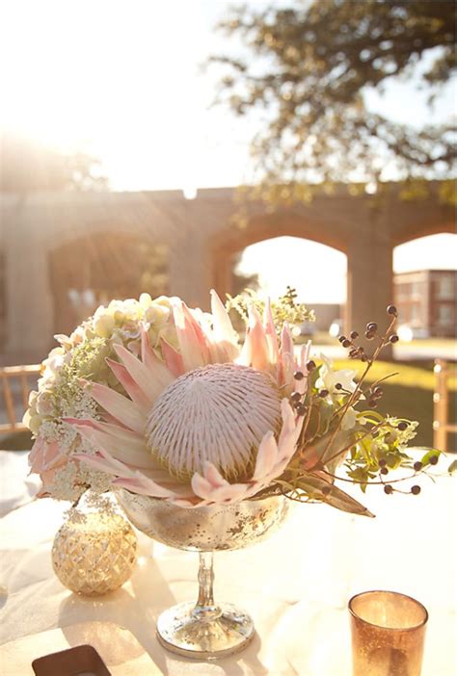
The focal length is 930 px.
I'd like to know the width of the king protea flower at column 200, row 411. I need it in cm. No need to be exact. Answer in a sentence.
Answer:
The real-world width of the king protea flower at column 200, row 411 is close to 19 cm.
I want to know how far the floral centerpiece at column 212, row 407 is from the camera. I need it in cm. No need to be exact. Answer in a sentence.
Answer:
The distance from the camera to the floral centerpiece at column 212, row 407 is 72 cm.
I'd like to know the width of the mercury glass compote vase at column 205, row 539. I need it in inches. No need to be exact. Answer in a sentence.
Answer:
To fit around the mercury glass compote vase at column 205, row 539, the fingers should spread 5 in.
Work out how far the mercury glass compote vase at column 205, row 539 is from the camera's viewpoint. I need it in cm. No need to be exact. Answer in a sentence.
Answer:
The mercury glass compote vase at column 205, row 539 lies at roughly 77 cm from the camera.
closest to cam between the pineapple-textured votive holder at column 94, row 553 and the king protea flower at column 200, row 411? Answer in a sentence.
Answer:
When the pineapple-textured votive holder at column 94, row 553 and the king protea flower at column 200, row 411 are compared by distance to the camera, the closer is the king protea flower.
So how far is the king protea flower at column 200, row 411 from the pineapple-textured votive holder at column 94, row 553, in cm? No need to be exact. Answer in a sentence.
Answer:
distance from the king protea flower at column 200, row 411 to the pineapple-textured votive holder at column 94, row 553 is roughly 24 cm
